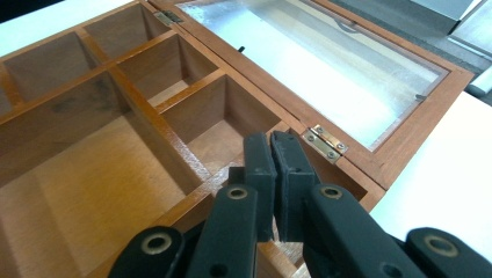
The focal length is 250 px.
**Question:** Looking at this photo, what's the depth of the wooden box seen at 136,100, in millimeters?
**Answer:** 168 mm

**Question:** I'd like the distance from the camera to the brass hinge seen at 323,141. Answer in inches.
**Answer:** 5.9 in

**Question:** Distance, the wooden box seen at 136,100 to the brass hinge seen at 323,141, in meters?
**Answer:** 0.124 m

